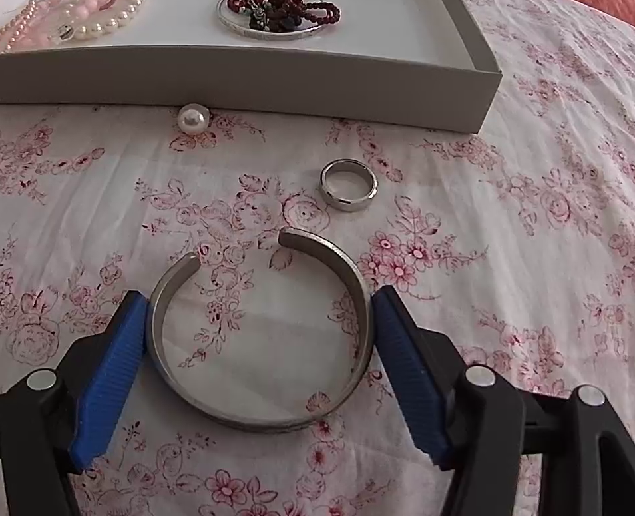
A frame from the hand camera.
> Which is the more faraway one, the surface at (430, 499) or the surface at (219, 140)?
the surface at (219, 140)
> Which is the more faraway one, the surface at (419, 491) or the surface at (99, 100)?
the surface at (99, 100)
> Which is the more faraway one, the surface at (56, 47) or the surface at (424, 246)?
the surface at (56, 47)
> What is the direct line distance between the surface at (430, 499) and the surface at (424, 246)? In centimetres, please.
8.7cm
